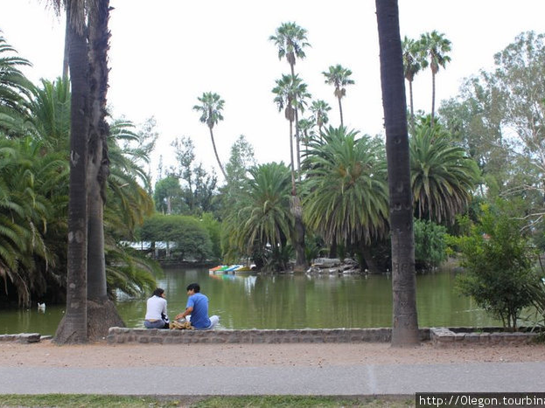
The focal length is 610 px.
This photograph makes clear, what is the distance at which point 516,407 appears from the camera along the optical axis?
614 cm

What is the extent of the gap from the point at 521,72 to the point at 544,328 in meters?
41.1

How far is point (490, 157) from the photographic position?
51544 millimetres

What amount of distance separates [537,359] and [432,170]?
41246 millimetres

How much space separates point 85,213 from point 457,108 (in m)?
68.2

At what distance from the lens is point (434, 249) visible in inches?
1872

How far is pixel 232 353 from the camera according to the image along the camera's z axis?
1007 centimetres

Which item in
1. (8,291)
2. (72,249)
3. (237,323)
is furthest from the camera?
(8,291)

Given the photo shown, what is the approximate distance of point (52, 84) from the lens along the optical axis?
27099mm

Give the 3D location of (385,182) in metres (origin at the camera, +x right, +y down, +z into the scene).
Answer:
(8.82, -1.71, 47.79)

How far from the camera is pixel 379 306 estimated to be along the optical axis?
23.2m

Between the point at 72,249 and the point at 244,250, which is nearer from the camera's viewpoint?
the point at 72,249

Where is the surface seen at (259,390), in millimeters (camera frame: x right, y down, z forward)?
(-149, 2128, 6936)

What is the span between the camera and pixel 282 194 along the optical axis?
55.6m

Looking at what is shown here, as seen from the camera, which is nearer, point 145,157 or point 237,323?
point 237,323

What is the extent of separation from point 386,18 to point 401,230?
3.70 m

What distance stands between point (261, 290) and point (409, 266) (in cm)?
2431

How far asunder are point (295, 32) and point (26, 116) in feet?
117

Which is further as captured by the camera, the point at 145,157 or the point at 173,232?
the point at 173,232

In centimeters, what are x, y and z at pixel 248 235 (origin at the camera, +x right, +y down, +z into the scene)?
(-219, 282, 5464)

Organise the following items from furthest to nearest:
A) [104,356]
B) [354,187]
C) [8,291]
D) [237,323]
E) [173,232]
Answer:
[173,232]
[354,187]
[8,291]
[237,323]
[104,356]

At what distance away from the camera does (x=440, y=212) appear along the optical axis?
49054 millimetres

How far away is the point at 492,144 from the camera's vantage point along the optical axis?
4985 cm
